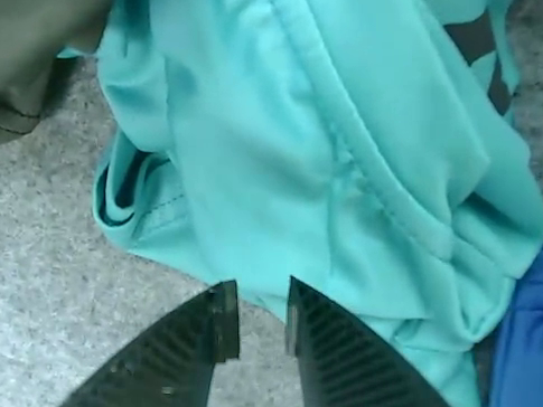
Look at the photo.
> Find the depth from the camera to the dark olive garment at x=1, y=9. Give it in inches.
2.5 in
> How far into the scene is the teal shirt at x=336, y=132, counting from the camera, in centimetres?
11.8 cm
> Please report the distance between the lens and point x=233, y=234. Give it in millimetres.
138 mm
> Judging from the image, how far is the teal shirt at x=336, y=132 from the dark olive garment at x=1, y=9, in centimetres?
7.4 cm
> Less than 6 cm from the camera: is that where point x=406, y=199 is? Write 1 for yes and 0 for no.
0
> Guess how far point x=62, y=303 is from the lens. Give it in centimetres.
18.0 cm
